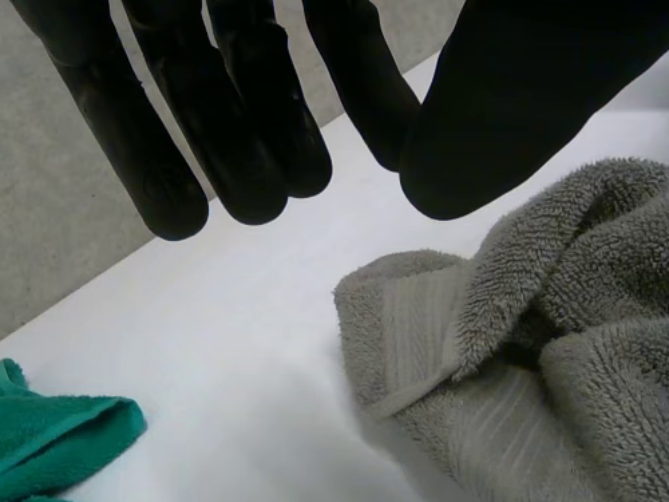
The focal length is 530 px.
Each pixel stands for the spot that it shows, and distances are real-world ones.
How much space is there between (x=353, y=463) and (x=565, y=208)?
6.07 inches

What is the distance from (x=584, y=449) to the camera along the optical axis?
18.7cm

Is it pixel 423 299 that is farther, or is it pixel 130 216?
pixel 130 216

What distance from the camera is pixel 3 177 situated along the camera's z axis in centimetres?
57.4

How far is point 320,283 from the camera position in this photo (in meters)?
0.411

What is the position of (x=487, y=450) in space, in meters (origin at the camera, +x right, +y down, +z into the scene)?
(0.058, 0.075, 0.202)

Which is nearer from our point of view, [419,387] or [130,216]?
[419,387]

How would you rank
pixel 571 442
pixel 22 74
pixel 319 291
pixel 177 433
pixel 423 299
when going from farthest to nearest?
pixel 22 74
pixel 319 291
pixel 177 433
pixel 423 299
pixel 571 442

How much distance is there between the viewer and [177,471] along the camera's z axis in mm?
300

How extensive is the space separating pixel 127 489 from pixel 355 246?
23.7 centimetres

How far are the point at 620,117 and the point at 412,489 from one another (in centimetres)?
36.2

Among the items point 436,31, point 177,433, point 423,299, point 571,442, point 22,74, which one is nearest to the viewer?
point 571,442

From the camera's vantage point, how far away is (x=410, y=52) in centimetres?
88.0

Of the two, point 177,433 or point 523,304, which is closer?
point 523,304

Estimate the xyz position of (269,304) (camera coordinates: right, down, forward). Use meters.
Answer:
(-0.051, 0.042, 0.415)

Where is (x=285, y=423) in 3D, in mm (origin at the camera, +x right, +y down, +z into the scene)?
(-28, 97, 298)

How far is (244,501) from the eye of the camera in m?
0.264

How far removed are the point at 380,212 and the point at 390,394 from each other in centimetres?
25.3

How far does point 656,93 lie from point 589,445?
382 millimetres

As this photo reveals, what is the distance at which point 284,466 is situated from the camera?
10.75 inches

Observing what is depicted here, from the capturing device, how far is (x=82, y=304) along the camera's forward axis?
0.592m

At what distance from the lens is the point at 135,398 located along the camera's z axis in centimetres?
37.9

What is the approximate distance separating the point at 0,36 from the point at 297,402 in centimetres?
52.6
